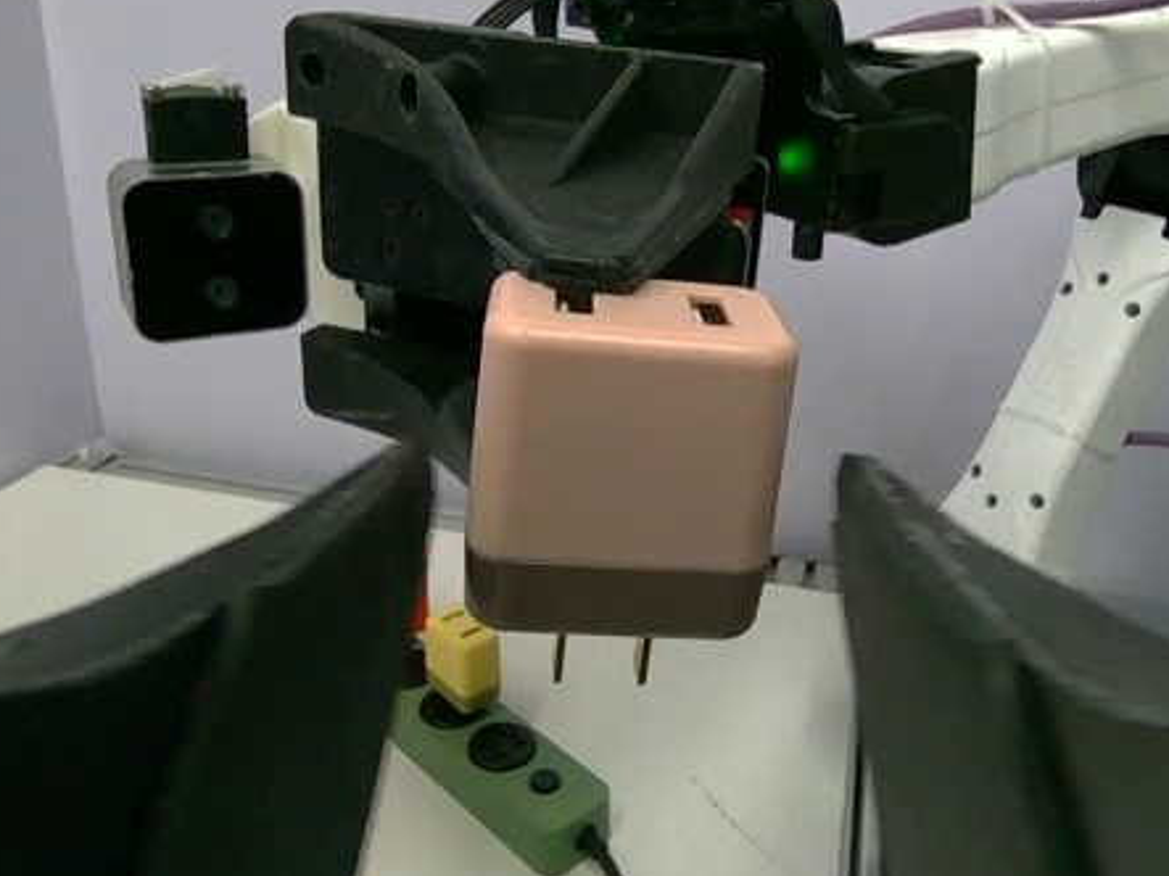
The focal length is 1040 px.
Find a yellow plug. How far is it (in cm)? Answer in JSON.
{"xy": [460, 647], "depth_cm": 54.6}
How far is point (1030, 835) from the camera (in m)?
0.069
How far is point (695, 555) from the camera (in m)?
0.133
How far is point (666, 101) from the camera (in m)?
0.197
